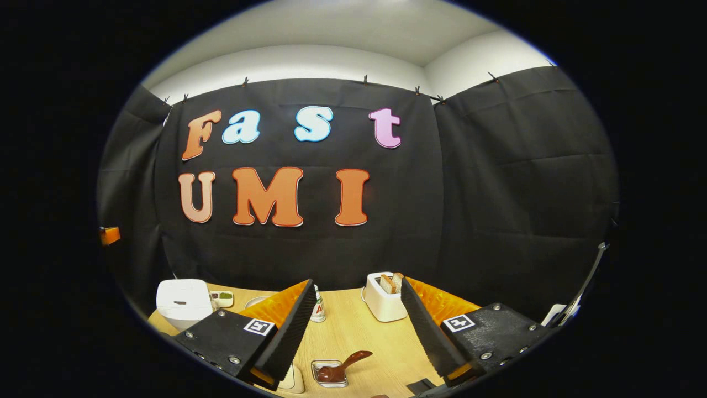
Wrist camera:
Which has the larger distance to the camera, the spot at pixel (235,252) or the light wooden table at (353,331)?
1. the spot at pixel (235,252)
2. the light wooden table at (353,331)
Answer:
1. the spot at pixel (235,252)
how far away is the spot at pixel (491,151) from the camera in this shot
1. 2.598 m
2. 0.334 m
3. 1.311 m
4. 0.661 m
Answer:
4. 0.661 m
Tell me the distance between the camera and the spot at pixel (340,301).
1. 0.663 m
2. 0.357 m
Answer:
1. 0.663 m
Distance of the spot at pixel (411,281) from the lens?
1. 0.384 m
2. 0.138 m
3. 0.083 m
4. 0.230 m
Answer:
2. 0.138 m
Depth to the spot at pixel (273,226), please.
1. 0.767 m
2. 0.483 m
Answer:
1. 0.767 m
